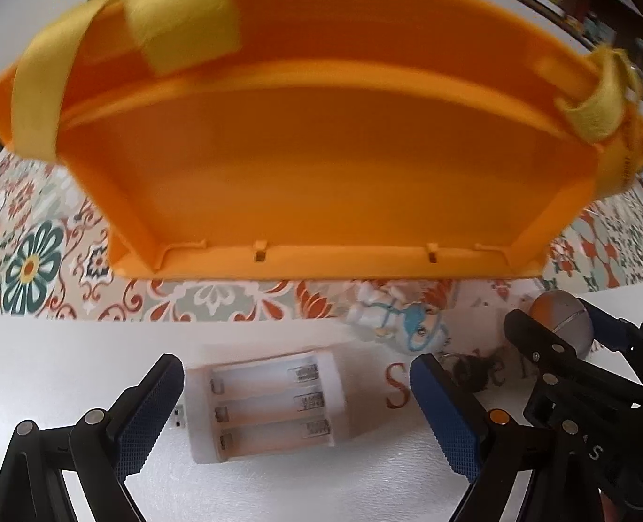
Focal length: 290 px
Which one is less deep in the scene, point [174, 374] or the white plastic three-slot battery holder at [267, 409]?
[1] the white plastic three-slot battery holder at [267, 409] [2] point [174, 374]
[2] point [174, 374]
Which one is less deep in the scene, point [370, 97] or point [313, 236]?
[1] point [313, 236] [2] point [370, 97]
[2] point [370, 97]
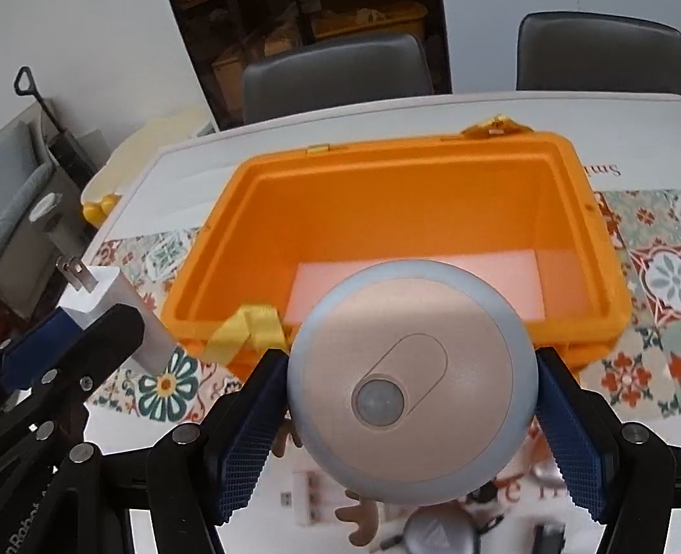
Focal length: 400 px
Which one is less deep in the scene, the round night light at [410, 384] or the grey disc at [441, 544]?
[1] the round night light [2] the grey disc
[1] the round night light
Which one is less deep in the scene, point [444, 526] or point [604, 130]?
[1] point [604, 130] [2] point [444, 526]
[2] point [444, 526]
